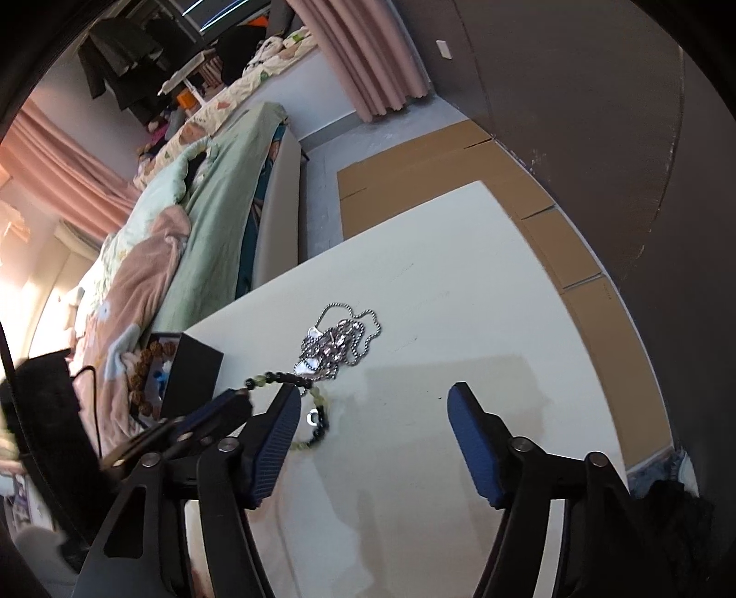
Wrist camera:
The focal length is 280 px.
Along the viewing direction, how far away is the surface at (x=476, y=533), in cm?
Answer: 12.4 centimeters
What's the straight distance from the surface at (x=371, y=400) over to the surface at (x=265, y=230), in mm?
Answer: 686 millimeters
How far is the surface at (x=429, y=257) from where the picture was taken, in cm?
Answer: 22.2 centimeters
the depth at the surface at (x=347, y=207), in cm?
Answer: 104.1 centimeters
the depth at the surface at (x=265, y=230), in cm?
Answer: 73.1 centimeters
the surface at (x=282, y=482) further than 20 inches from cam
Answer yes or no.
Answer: no
